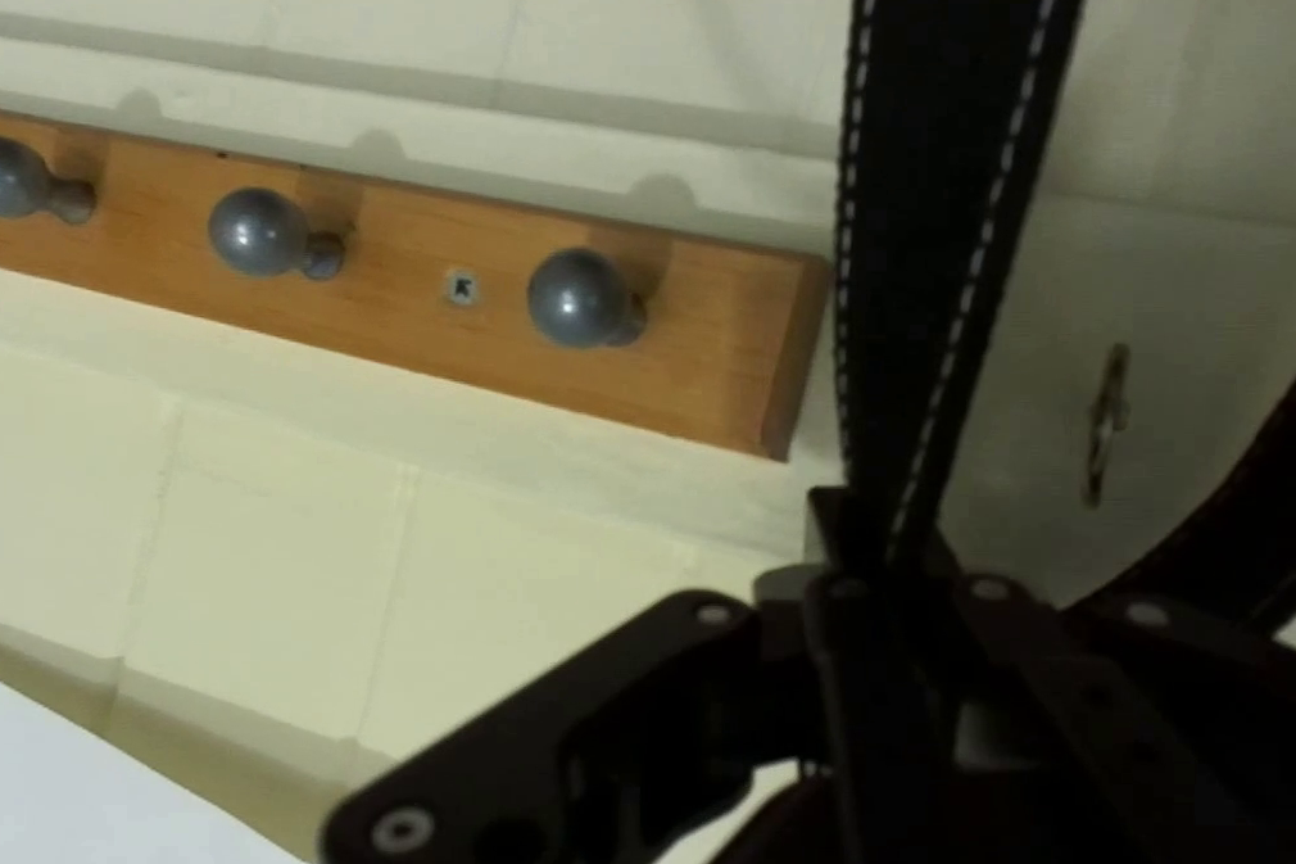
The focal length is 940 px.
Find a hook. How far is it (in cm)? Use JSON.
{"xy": [1105, 426], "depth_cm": 18.4}
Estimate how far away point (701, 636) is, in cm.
11.4
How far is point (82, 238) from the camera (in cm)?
25.8
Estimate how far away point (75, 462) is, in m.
0.29
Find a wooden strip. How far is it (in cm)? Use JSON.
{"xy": [412, 280], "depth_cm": 22.3}
